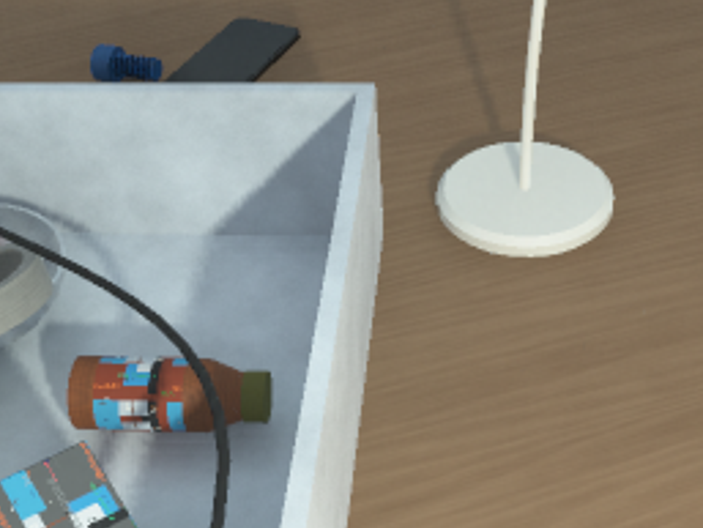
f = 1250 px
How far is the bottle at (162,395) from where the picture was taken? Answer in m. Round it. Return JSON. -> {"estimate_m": 0.71}
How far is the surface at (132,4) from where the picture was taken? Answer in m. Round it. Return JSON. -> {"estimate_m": 1.17}
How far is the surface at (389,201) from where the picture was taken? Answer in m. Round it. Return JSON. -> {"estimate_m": 0.90}
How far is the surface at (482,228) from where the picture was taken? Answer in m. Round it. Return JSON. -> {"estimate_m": 0.84}
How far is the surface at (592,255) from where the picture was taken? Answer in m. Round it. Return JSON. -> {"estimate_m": 0.84}
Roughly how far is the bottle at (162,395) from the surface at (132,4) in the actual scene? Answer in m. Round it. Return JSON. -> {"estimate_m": 0.57}
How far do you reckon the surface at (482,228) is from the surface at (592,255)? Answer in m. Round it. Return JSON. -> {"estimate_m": 0.08}
